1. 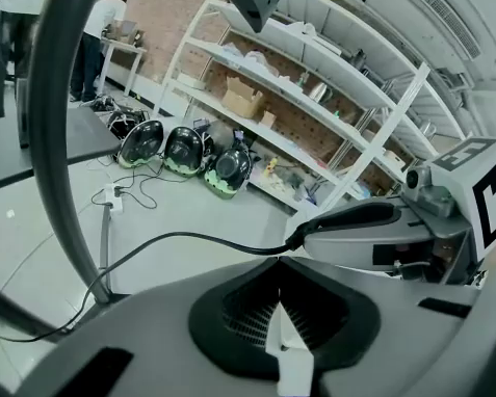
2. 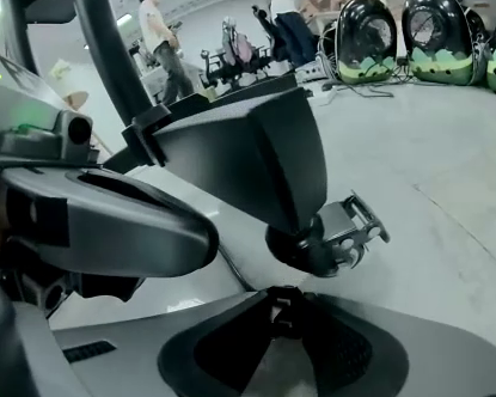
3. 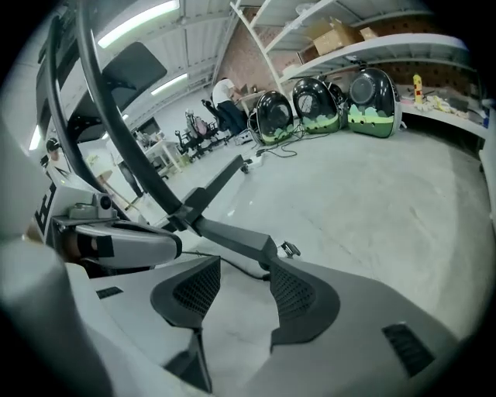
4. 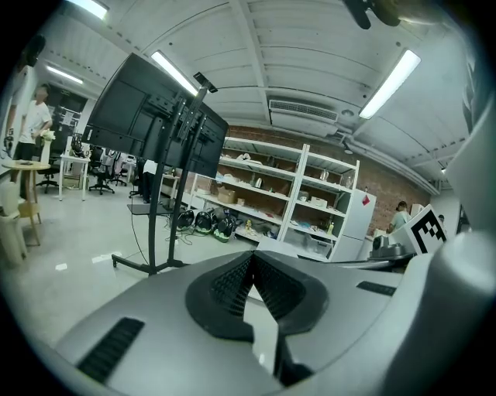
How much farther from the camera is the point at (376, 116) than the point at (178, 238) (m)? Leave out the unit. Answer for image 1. 0.46
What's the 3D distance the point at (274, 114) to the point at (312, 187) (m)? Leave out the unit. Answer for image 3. 0.68
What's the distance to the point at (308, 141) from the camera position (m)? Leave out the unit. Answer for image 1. 1.75
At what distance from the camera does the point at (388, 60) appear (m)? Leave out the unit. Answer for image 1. 0.74
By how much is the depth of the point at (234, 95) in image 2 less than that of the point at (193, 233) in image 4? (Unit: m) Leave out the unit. 1.47
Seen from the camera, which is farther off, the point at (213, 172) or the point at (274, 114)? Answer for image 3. point at (213, 172)
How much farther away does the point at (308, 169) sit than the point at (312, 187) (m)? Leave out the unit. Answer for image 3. 0.09
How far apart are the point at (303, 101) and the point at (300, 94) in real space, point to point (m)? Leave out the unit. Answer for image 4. 0.18
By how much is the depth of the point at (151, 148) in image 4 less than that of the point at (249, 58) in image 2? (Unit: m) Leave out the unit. 1.73
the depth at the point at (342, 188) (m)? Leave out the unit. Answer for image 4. 1.66
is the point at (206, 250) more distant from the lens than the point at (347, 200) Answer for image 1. nope
